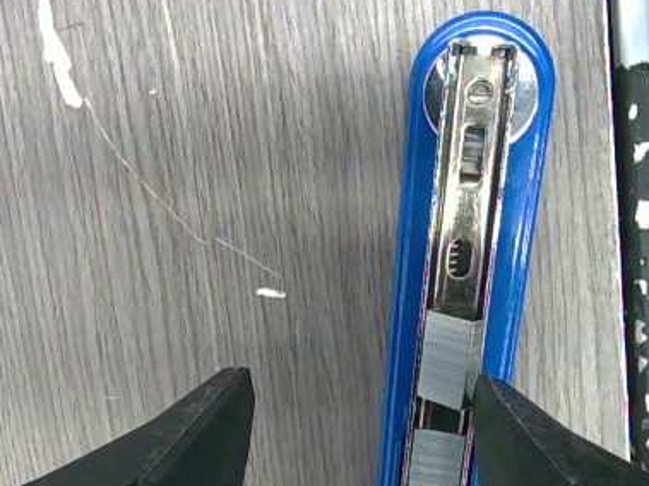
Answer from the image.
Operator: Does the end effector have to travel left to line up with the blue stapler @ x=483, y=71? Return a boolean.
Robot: False
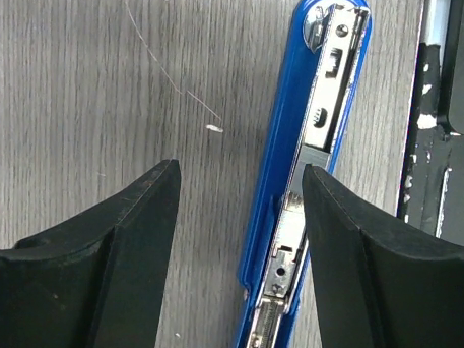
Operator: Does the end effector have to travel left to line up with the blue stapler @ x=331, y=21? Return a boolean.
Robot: False
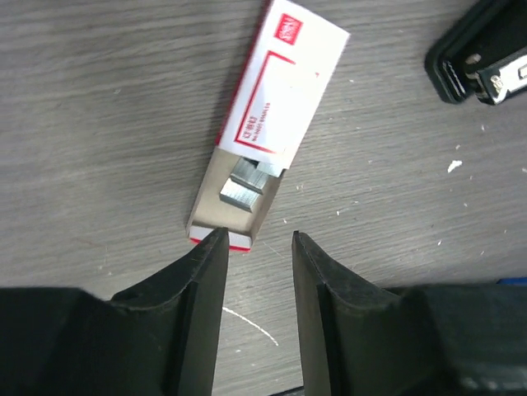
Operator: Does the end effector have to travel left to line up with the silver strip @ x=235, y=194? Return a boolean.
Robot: True
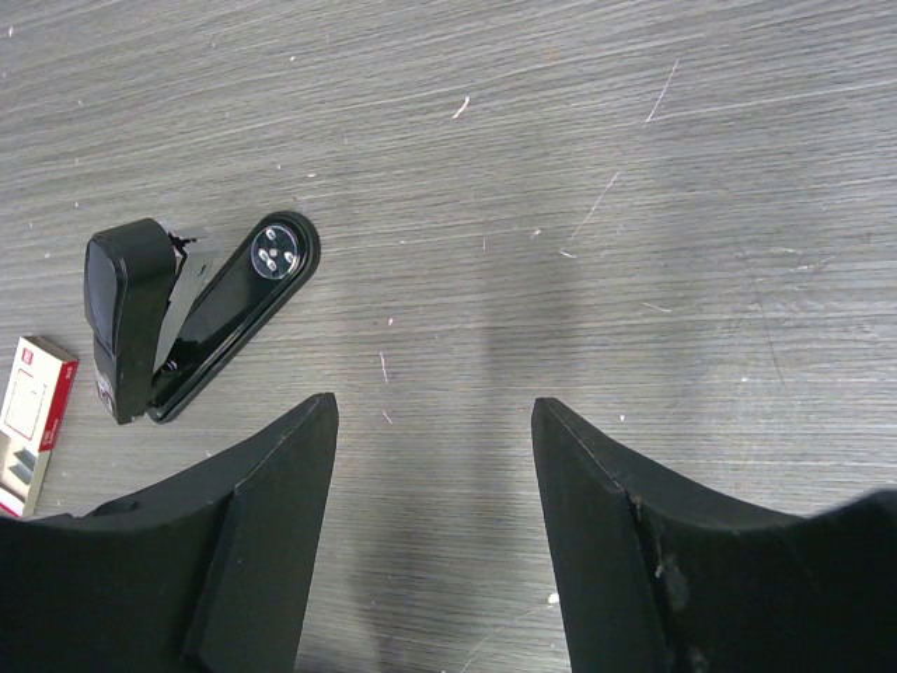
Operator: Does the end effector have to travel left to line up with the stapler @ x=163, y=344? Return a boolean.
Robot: True
